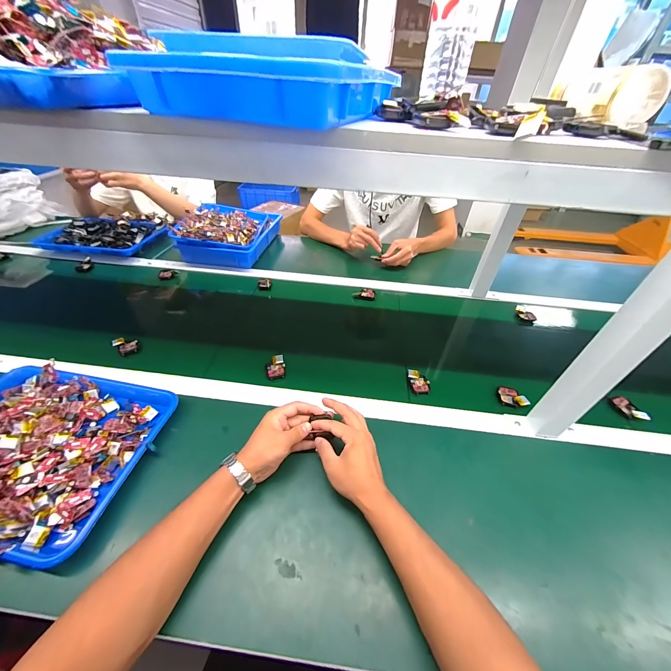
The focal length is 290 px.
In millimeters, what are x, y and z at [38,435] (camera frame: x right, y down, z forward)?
(-445, 150, 429)

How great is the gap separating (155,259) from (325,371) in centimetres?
67.6

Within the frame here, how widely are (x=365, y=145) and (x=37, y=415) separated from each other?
60.4 centimetres

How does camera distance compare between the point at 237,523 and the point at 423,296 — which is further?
the point at 423,296

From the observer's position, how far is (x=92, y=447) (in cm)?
42.6

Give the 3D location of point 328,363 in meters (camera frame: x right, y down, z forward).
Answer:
(-0.015, 0.060, 0.619)

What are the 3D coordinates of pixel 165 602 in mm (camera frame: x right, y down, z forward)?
(-177, 277, 297)

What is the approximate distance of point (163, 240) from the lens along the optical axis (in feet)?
3.157

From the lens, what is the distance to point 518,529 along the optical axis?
0.393m

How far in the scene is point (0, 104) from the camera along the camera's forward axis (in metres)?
0.235

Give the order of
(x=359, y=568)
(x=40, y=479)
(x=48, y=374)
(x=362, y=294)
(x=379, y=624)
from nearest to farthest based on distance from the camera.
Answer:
1. (x=379, y=624)
2. (x=359, y=568)
3. (x=40, y=479)
4. (x=48, y=374)
5. (x=362, y=294)

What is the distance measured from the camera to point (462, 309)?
863mm

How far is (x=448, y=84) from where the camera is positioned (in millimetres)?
454

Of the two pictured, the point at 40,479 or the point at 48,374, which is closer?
the point at 40,479

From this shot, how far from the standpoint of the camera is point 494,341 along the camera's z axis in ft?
3.337

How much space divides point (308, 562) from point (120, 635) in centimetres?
19.0

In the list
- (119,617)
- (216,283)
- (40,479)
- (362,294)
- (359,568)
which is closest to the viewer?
(119,617)

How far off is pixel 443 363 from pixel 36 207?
1.487m

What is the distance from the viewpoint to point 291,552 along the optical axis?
36.3cm

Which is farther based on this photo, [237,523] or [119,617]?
[237,523]

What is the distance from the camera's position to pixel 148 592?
11.27 inches

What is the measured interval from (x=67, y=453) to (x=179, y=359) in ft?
0.747

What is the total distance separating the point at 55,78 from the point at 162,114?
0.259ft
